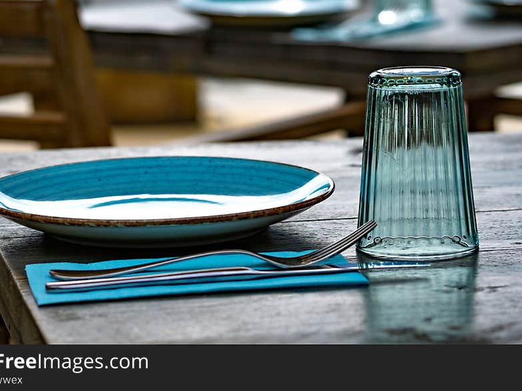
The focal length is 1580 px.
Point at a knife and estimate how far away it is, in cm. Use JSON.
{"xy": [213, 274], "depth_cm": 92.8}
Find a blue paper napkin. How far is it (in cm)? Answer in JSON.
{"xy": [188, 288], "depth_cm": 91.5}
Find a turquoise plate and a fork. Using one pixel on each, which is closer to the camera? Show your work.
Turquoise plate: pixel (156, 199), depth ~ 108.7 cm
Fork: pixel (269, 260), depth ~ 93.7 cm
Compare the depths: 93.7 < 108.7
Closer to the camera: fork
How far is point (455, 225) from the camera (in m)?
0.984
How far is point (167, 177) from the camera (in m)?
1.118
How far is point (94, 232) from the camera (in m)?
0.975
